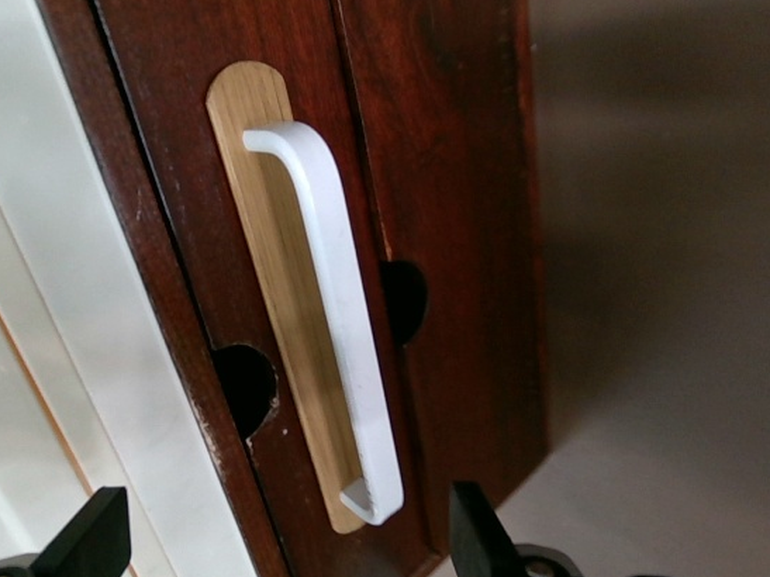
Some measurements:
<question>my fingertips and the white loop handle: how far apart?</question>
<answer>around 5.1 centimetres</answer>
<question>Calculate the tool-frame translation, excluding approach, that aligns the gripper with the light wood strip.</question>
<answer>left 0.7 centimetres, then up 4.3 centimetres</answer>
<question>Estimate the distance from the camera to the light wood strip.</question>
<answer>around 20.1 centimetres</answer>
